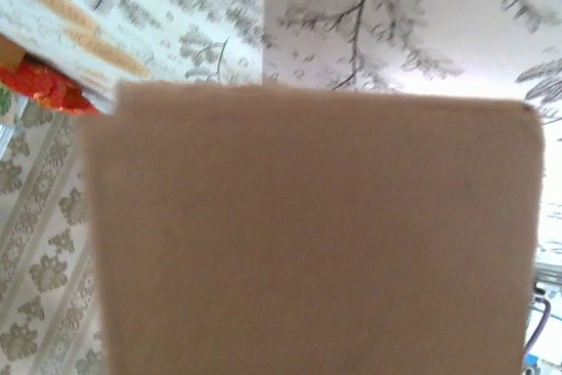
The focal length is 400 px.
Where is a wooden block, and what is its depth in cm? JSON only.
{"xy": [316, 255], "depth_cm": 4.9}
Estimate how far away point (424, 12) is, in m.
0.08
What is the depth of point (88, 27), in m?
0.17
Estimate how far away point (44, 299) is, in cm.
73.6
